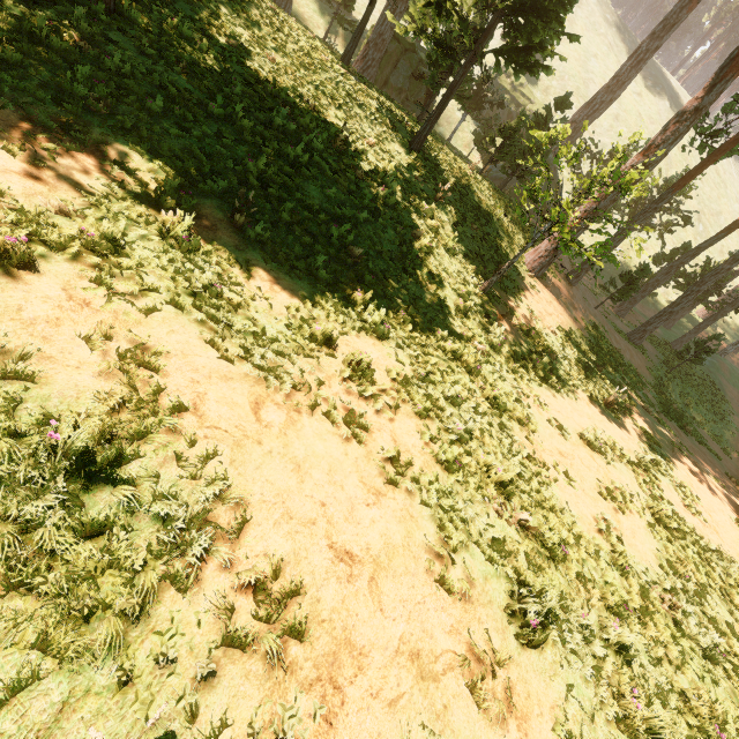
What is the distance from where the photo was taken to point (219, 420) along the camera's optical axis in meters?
4.30

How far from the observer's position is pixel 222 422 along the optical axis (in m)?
4.31

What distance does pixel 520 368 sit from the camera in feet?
37.8

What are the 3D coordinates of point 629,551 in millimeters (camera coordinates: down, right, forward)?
(3699, 5296, 7516)

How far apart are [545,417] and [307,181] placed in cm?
900

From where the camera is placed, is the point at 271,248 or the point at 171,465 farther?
the point at 271,248

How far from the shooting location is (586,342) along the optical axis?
17469mm

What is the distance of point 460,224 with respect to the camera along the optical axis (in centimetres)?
1447

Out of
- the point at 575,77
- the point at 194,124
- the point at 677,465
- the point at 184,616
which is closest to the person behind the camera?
the point at 184,616

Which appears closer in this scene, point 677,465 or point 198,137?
point 198,137

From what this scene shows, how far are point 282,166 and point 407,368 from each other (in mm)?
6200

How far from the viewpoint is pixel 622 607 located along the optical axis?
6008 millimetres

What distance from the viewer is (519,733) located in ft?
12.7

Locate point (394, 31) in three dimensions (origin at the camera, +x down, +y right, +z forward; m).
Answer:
(-23.05, 1.69, 25.22)

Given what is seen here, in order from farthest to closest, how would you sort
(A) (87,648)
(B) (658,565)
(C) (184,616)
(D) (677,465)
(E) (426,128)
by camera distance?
(E) (426,128)
(D) (677,465)
(B) (658,565)
(C) (184,616)
(A) (87,648)

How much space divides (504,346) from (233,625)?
10.7 meters

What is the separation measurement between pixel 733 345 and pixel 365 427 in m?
44.8

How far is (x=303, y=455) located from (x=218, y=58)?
12.1 m

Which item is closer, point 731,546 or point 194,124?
point 194,124

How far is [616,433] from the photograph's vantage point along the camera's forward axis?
1209cm

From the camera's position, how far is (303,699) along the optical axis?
10.0 feet

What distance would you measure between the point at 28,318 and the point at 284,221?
5691 millimetres

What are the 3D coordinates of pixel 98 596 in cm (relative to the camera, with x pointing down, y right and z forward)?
(168, -201, 274)
